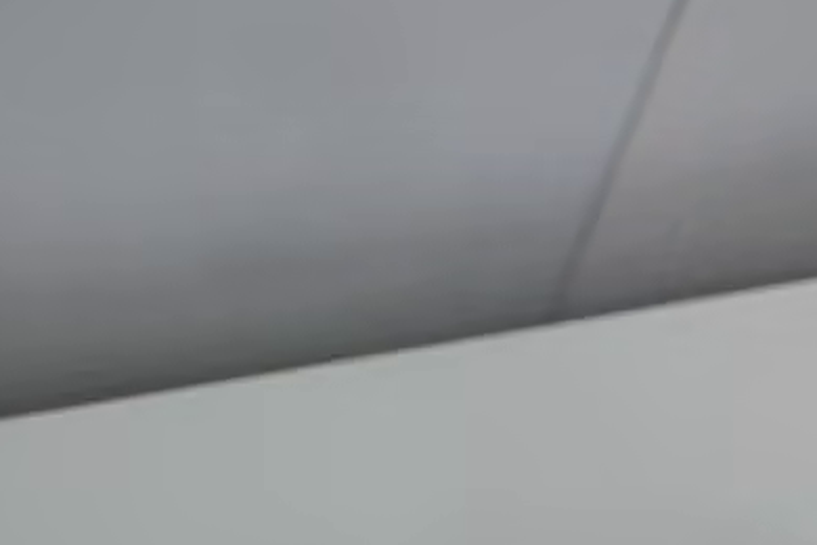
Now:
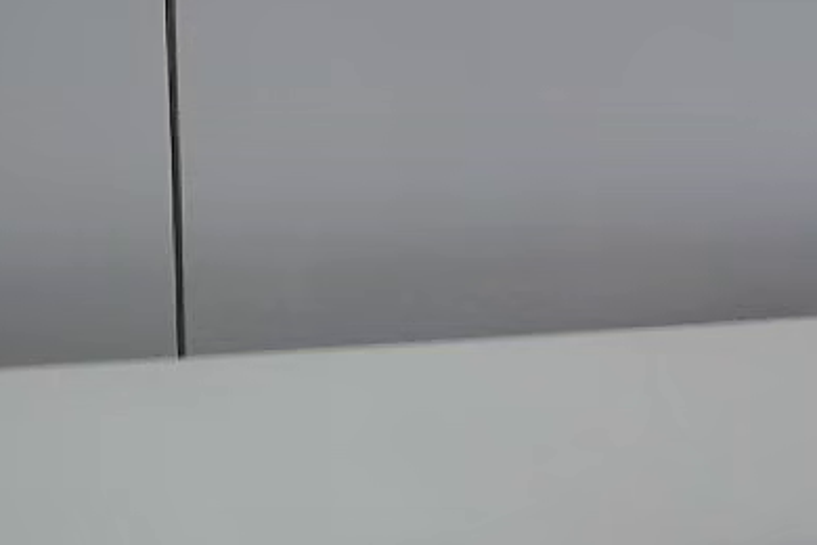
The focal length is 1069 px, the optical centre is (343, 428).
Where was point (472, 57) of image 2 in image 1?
[134, 124]
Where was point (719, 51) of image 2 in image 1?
[383, 105]
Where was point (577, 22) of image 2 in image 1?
[240, 89]
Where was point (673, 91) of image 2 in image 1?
[340, 137]
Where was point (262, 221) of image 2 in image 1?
out of view
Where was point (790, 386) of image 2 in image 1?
[425, 432]
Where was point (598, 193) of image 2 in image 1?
[272, 219]
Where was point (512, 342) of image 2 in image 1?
[182, 391]
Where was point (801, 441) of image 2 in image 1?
[423, 498]
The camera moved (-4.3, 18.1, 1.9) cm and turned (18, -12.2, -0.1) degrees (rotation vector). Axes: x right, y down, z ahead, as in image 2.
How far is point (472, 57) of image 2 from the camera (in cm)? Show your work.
In image 1: (134, 124)
Lens distortion: small
With the camera's turn undone = (134, 124) rotated by (-18, 12.2, 0.1) degrees = (370, 471)
Disparity in y = 471 − 57 = 414 px
Pixels from centre = 471 − 428 = 43 px
Depth = (focal length × move down − pixels from centre × move ahead) ÷ disparity = (1069 × 18.1 − 43 × 1.9) ÷ 414 = (19348.9 − 81.7) ÷ 414 = 19267.2 ÷ 414 = 46.5 cm
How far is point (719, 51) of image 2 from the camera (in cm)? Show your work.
In image 1: (383, 105)
Lens distortion: small
With the camera's turn undone = (383, 105) rotated by (-18, 12.2, 0.1) degrees = (612, 447)
Disparity in y = 447 − 51 = 396 px
Pixels from centre = 447 − 428 = 19 px
Depth = (focal length × move down − pixels from centre × move ahead) ÷ disparity = (1069 × 18.1 − 19 × 1.9) ÷ 396 = (19348.9 − 36.1) ÷ 396 = 19312.8 ÷ 396 = 48.8 cm
